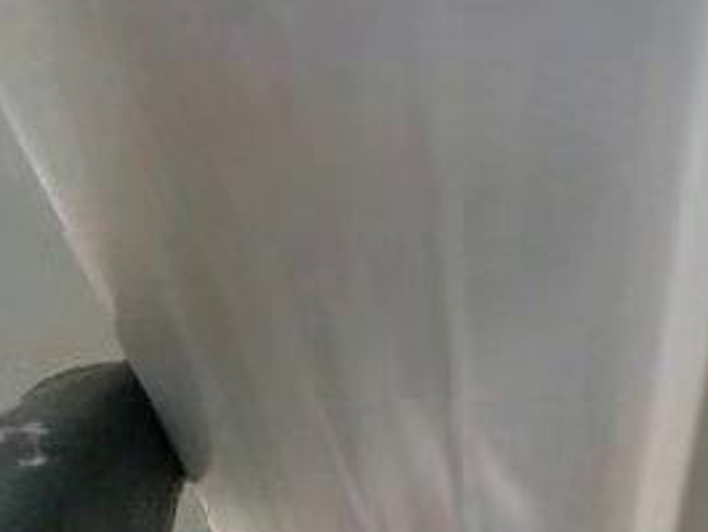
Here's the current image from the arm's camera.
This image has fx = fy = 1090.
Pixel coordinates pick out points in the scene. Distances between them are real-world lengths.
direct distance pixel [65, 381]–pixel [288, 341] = 2.0 centimeters.
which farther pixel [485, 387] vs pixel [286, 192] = Pixel [485, 387].
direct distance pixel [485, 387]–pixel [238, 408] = 3.6 centimeters.
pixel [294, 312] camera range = 9.5 centimeters.
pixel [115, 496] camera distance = 8.1 centimeters.
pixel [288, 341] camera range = 9.6 centimeters.
